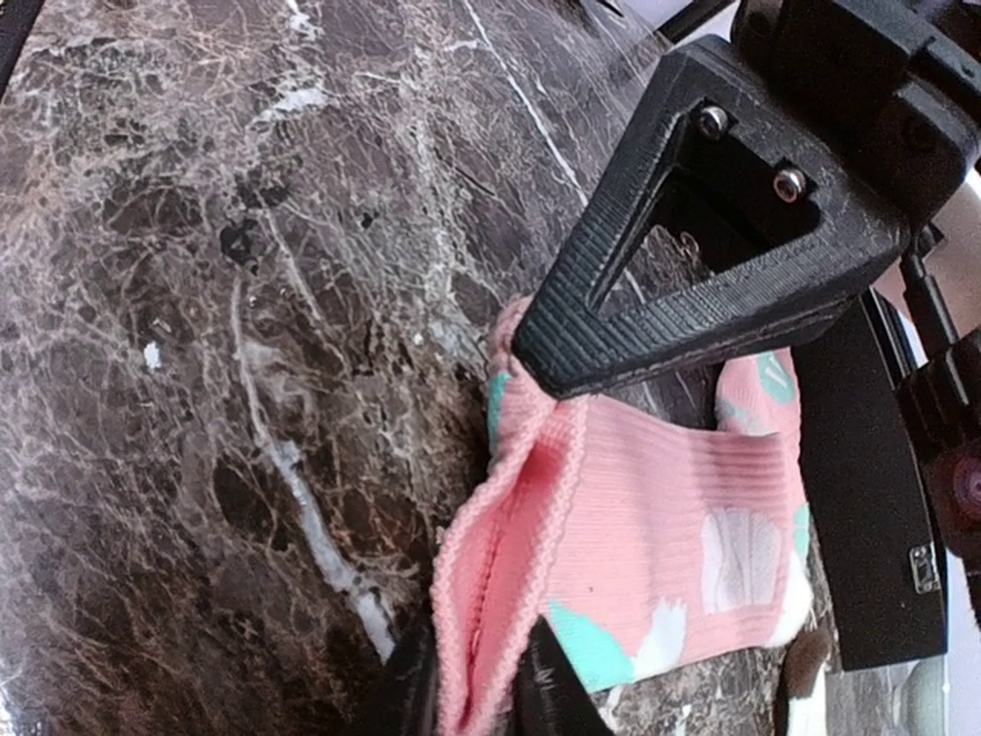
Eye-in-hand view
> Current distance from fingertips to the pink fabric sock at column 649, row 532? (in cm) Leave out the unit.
7.2
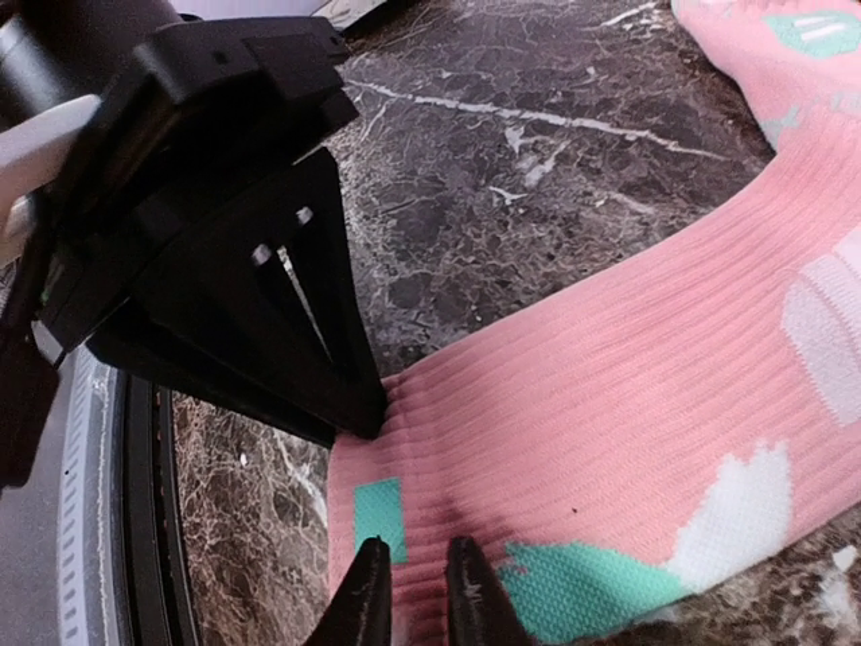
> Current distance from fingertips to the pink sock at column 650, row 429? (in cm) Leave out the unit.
5.9
